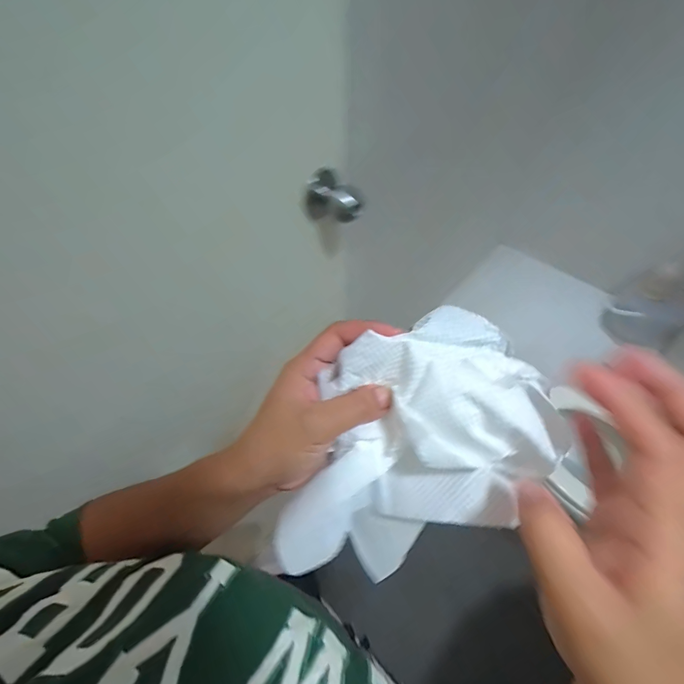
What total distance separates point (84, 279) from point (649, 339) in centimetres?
220.3

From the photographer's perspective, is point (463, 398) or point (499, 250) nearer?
point (463, 398)

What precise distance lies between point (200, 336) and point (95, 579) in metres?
0.322

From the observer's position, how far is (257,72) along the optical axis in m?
0.324

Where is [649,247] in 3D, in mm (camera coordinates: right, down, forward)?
(1406, -432, 1677)

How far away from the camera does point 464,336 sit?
0.715 ft

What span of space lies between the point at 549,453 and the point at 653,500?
44mm

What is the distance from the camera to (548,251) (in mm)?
1855

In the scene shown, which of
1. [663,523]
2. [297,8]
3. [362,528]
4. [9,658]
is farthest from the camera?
[297,8]

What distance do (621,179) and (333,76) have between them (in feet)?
5.691

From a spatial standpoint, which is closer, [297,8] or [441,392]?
[441,392]

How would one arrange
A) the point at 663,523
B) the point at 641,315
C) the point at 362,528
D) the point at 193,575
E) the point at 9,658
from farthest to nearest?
the point at 641,315 > the point at 362,528 > the point at 193,575 > the point at 9,658 > the point at 663,523

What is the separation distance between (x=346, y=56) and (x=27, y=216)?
1.382 ft

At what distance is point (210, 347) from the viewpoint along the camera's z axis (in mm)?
529

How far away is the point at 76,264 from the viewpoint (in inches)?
11.80

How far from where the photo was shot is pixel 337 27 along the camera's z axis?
41.3 cm

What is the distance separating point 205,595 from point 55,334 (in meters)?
0.305

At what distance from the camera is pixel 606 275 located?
70.80 inches

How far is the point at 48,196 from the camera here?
20.5cm

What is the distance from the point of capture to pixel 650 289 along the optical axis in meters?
1.733

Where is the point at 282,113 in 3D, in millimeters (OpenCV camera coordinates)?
(-69, -266, 428)

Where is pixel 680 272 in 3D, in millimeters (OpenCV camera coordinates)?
(1516, -310, 1644)

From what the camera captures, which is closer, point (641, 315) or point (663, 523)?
point (663, 523)
